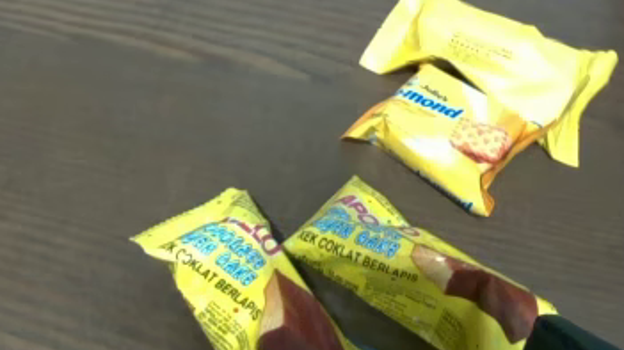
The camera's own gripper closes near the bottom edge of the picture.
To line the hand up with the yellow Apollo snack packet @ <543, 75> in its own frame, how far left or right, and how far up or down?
It's 141 mm right and 23 mm down.
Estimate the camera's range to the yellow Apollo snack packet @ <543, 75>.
I'd estimate 279 mm.
